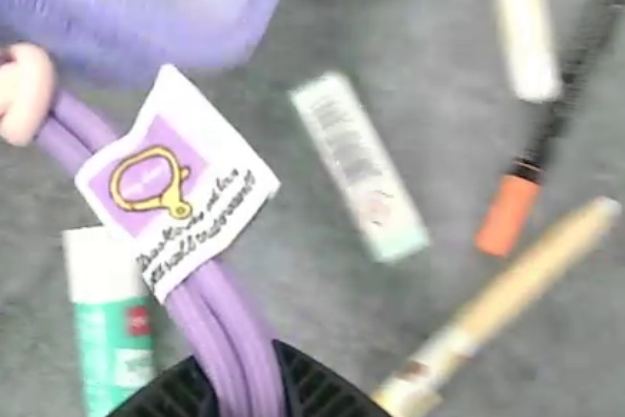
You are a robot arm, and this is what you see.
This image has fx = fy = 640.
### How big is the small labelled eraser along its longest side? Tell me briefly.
Somewhere around 60mm.

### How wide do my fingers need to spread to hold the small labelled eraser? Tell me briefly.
18mm

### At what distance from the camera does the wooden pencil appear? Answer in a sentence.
I'd say 210mm.

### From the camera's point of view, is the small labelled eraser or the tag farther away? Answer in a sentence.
I'd go with the small labelled eraser.

